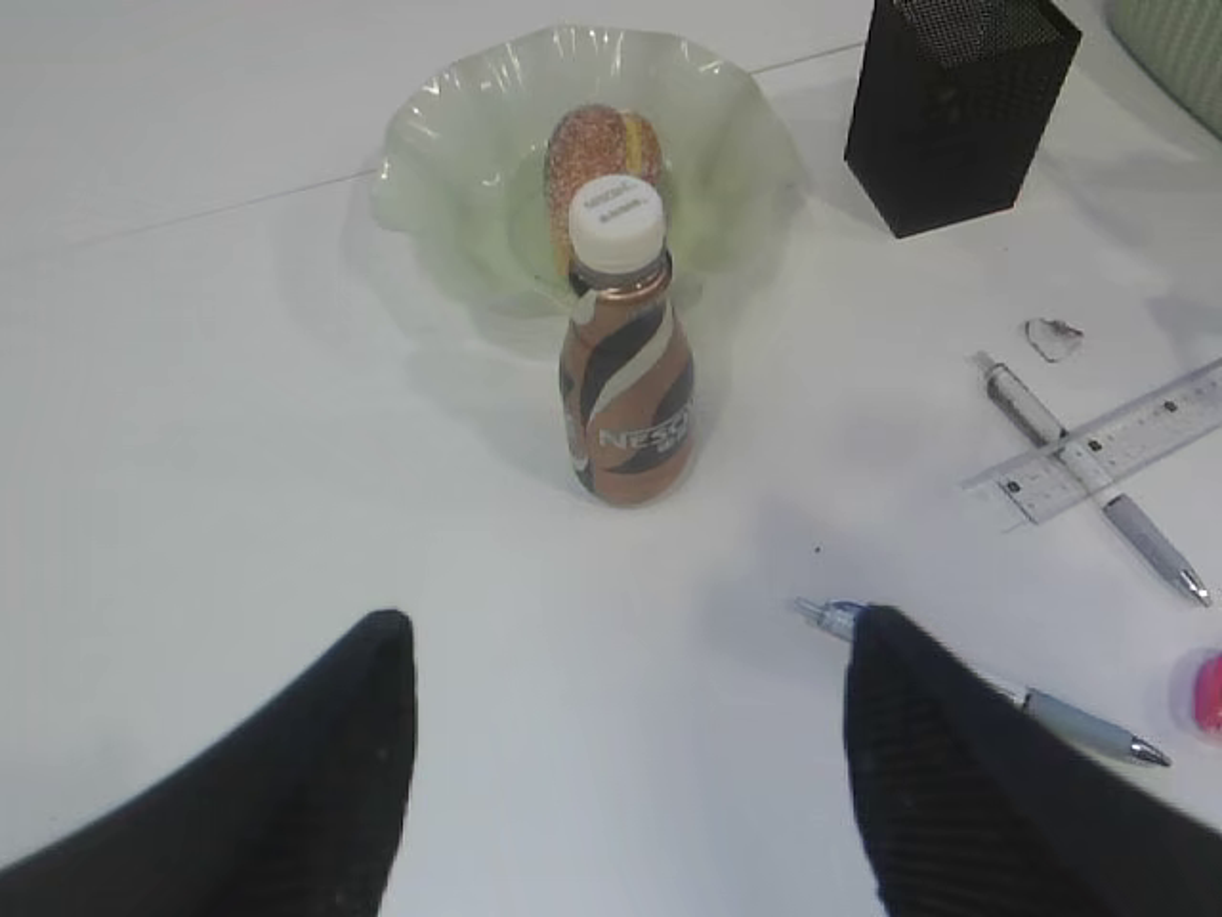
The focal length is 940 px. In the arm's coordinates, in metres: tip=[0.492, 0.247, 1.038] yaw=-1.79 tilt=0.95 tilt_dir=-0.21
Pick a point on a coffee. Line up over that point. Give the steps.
Coffee: pixel (627, 375)
Spot straight below the gripper: below the image
Error right in the image: about -0.001 m
Error up in the image: about 0.174 m
Image right, in the arm's axes = (cos(yaw), sin(yaw)) = (cos(-1.79), sin(-1.79)) = (-0.217, -0.976)
Image up, in the arm's axes = (-sin(yaw), cos(yaw)) = (0.976, -0.217)
Move = error right * image right + error up * image up = -0.001 * (-0.217, -0.976) + 0.174 * (0.976, -0.217) = (0.170, -0.037) m
Target = tip + move = (0.492, 0.247) + (0.170, -0.037) = (0.662, 0.210) m
Length of the move = sqrt(0.170^2 + (-0.037)^2) = 0.174 m
Lined up before moving (within 0.02 m)? 0.174 >= 0.02, so no
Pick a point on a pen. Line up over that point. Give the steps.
Pen: pixel (1077, 725)
Spot straight below the gripper: below the image
Error right in the image: about 0.172 m
Error up in the image: about 0.068 m
Image right, in the arm's axes = (cos(yaw), sin(yaw)) = (cos(-1.79), sin(-1.79)) = (-0.217, -0.976)
Image up, in the arm's axes = (-sin(yaw), cos(yaw)) = (0.976, -0.217)
Move = error right * image right + error up * image up = 0.172 * (-0.217, -0.976) + 0.068 * (0.976, -0.217) = (0.029, -0.183) m
Target = tip + move = (0.492, 0.247) + (0.029, -0.183) = (0.521, 0.064) m
Length of the move = sqrt(0.029^2 + (-0.183)^2) = 0.185 m
Lined up before moving (within 0.02 m)? 0.185 >= 0.02, so no
